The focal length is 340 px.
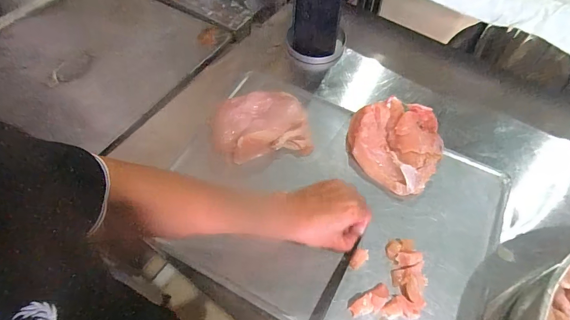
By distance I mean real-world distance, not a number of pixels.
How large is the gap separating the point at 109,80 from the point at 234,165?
338 millimetres

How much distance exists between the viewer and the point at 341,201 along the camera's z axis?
395 millimetres

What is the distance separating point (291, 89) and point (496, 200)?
360 millimetres

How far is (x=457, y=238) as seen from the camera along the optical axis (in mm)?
453

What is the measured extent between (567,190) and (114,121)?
731mm

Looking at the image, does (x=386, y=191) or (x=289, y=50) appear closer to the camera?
(x=386, y=191)

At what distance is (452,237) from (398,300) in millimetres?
121

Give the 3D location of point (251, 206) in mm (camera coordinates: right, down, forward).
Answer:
(-37, 53, 384)

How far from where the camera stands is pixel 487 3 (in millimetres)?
558

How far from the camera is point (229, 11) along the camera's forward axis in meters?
0.75

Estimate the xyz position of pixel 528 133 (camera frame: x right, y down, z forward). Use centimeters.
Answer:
(39.1, -4.3, 54.4)

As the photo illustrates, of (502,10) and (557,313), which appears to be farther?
(502,10)

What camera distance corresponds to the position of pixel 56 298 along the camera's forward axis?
1.232ft

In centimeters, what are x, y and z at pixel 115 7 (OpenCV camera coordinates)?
(-39.8, -36.0, 80.1)

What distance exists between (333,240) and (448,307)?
6.35 inches

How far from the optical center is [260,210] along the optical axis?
385 mm

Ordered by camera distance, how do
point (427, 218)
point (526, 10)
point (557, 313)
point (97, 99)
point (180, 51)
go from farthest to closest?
point (180, 51) → point (97, 99) → point (526, 10) → point (427, 218) → point (557, 313)

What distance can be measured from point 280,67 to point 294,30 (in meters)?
0.08

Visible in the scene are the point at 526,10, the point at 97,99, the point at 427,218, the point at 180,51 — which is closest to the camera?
the point at 427,218

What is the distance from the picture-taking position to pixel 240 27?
28.18 inches

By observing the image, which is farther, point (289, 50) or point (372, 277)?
point (289, 50)

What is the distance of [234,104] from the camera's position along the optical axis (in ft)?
1.75

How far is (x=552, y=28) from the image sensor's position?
1.707 feet
